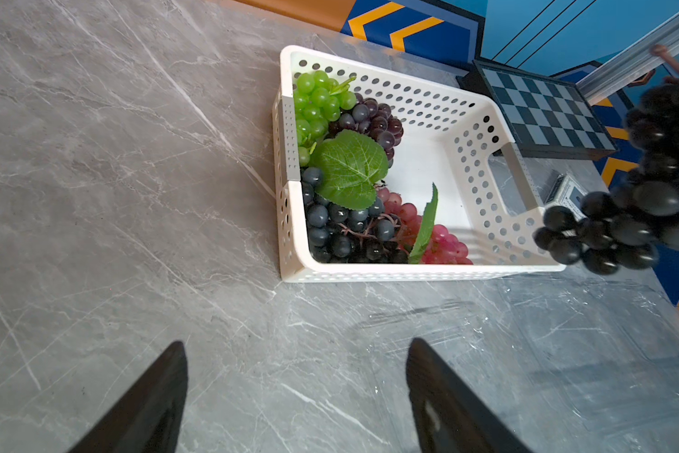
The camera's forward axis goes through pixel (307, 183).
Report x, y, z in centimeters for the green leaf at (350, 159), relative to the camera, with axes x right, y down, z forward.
(4.7, -2.0, 28.6)

